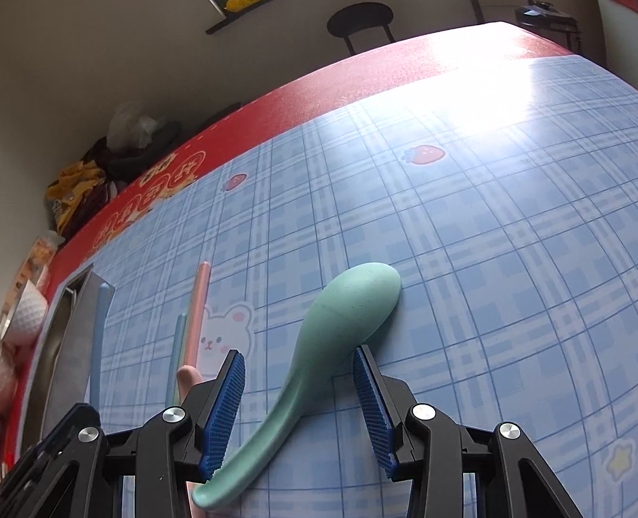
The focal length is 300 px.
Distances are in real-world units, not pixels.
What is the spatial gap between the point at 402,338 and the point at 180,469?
0.329 ft

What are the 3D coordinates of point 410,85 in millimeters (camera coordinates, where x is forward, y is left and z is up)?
(262, -98, 182)

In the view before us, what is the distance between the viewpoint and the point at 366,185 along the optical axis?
19.3 centimetres

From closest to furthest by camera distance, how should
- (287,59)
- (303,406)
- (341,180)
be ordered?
(303,406), (341,180), (287,59)

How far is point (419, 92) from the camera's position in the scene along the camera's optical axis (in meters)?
0.246

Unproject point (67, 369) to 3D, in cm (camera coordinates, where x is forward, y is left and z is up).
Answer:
(18.6, 23.1, -9.7)

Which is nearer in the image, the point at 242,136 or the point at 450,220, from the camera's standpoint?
the point at 450,220

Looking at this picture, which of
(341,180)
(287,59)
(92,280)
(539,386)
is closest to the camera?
(539,386)

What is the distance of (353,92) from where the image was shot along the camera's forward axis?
0.990 feet

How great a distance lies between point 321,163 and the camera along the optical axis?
23.2 centimetres

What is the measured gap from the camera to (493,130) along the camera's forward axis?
17.6 centimetres

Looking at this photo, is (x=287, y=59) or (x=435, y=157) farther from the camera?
(x=287, y=59)

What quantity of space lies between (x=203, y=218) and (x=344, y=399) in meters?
0.215

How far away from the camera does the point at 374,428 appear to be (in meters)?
0.082

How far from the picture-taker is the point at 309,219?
0.196 meters

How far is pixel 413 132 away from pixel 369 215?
0.091 m

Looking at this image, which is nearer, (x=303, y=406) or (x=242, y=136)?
(x=303, y=406)

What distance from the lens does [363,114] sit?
0.846 ft

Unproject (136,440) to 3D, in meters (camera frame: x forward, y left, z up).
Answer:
(0.062, 0.052, -0.051)

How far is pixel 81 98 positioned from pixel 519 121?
59.26 inches

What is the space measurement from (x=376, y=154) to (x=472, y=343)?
0.498 ft

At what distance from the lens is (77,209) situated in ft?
2.251
